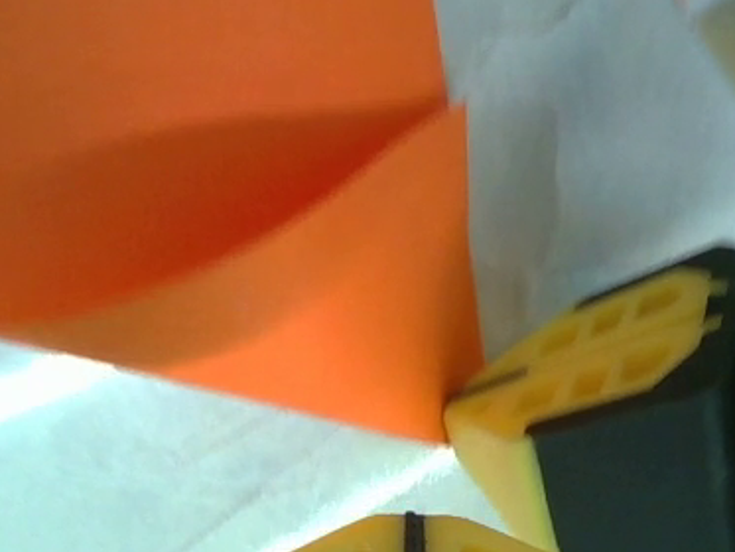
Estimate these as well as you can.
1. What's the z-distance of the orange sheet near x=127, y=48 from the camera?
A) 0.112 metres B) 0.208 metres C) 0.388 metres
A
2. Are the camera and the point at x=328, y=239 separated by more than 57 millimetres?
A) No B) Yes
B
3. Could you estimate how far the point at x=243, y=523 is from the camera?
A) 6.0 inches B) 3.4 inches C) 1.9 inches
A
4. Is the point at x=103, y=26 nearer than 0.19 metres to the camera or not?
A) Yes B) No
A
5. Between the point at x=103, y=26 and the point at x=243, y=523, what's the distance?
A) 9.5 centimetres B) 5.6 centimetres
A
